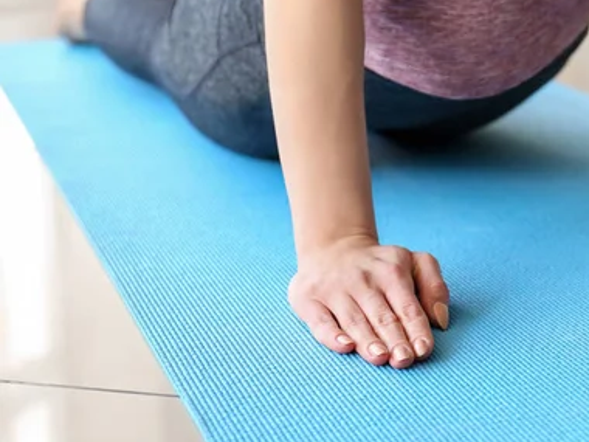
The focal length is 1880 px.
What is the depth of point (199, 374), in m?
1.588
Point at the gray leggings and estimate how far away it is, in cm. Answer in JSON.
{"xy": [233, 59], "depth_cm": 211.2}
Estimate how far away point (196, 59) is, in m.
2.194
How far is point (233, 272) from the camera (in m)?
1.801
